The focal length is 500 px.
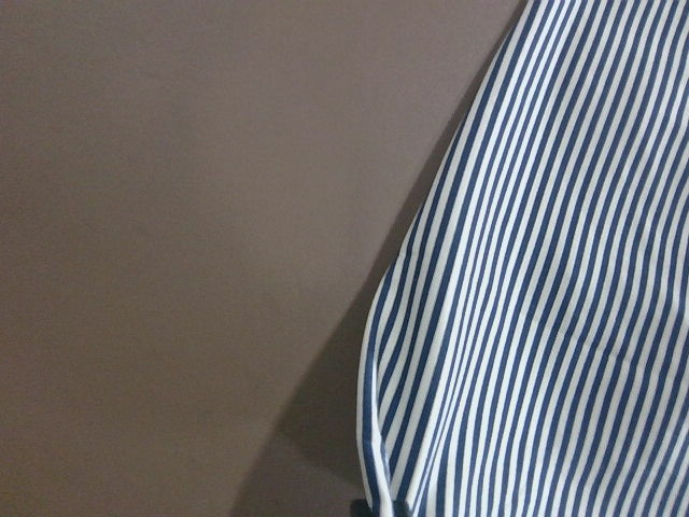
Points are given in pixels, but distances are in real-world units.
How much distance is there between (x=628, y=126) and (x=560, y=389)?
126mm

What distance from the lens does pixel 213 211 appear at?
209mm

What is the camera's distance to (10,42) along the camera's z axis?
207 mm

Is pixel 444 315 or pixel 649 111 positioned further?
pixel 649 111

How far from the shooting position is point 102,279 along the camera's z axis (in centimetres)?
20.0

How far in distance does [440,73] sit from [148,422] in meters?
0.195

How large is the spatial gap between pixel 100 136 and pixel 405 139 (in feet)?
0.423

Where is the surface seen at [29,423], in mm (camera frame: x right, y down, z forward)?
(-121, 62, 190)

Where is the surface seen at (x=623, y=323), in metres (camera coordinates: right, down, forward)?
(0.122, 0.027, 0.219)

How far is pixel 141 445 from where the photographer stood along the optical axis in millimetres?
195

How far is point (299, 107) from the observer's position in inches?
8.63

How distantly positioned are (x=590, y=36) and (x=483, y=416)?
18.5cm

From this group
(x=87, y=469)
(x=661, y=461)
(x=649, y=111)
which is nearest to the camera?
(x=87, y=469)

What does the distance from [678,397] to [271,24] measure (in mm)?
241

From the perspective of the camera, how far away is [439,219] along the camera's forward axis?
0.708 feet

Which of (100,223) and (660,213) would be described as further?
(660,213)

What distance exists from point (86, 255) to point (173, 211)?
3.8 centimetres

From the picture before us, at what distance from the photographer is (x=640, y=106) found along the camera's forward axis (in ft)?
0.774

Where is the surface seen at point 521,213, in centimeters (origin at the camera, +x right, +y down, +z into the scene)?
(7.8, -2.1, 22.3)

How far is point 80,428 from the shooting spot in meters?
0.193

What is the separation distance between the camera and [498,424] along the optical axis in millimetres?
209

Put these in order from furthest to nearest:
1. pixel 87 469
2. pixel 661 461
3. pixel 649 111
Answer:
pixel 649 111 → pixel 661 461 → pixel 87 469

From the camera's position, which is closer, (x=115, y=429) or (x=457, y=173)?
(x=115, y=429)
